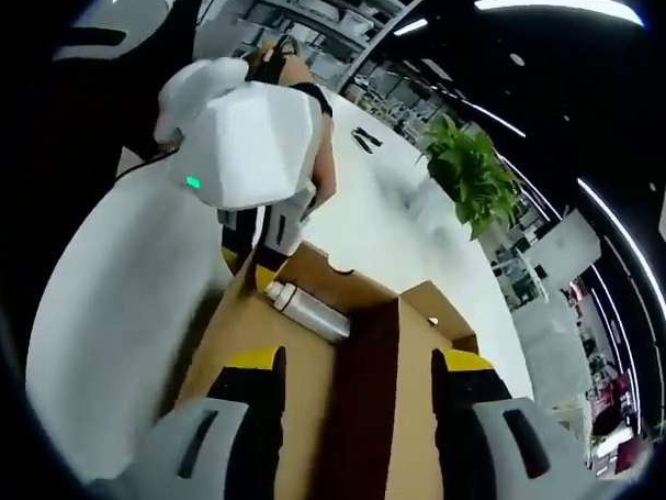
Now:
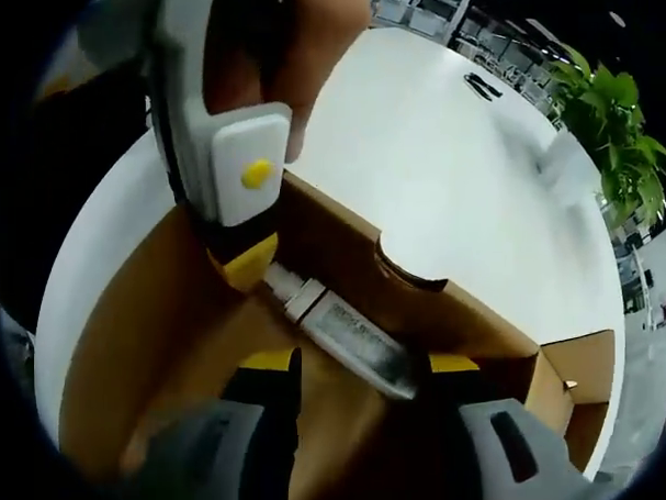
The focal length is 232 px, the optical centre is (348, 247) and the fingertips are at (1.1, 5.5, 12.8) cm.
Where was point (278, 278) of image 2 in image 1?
[270, 287]
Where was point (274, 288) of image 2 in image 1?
[268, 293]
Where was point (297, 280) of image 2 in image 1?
[280, 286]
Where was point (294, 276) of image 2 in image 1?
[278, 284]
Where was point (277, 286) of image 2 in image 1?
[270, 291]
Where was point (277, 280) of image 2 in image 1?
[270, 288]
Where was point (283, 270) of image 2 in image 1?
[270, 283]
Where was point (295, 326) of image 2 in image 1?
[280, 312]
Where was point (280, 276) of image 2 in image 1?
[271, 286]
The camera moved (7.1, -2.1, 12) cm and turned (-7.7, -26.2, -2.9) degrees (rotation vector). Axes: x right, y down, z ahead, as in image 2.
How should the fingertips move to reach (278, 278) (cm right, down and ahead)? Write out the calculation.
In image 1: (270, 287)
Lens distortion: small
With the camera's turn undone = (270, 287) rotated by (7.7, 26.2, 2.9) degrees = (378, 253)
Parallax in x = 378 - 278 = 100 px
Pixels from centre = 378 - 348 = 30 px
Depth = (focal length · move right - pixels from centre · move ahead) / parallax = (232 · 7.1 - 30 · 12) / 100 = (1647.2 - 360) / 100 = 1287.2 / 100 = 12.9 cm
Right of the camera ≈ -4.1 cm
Down from the camera ≈ 1.8 cm
Offset = (right, down, depth) - fingertips = (-4.1, 1.8, 12.9) - (1.1, 5.5, 12.8) = (-5.2, -3.7, 0.1) cm
Between the fingers? no
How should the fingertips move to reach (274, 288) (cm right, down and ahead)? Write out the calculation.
In image 1: (268, 293)
Lens distortion: small
With the camera's turn undone = (268, 293) rotated by (7.7, 26.2, 2.9) degrees = (376, 258)
Parallax in x = 376 - 274 = 102 px
Pixels from centre = 376 - 348 = 28 px
Depth = (focal length · move right - pixels from centre · move ahead) / parallax = (232 · 7.1 - 28 · 12) / 102 = (1647.2 - 336) / 102 = 1311.2 / 102 = 12.9 cm
Right of the camera ≈ -4.2 cm
Down from the camera ≈ 2.4 cm
Offset = (right, down, depth) - fingertips = (-4.2, 2.4, 12.9) - (1.1, 5.5, 12.8) = (-5.3, -3.1, 0.1) cm
Between the fingers? no
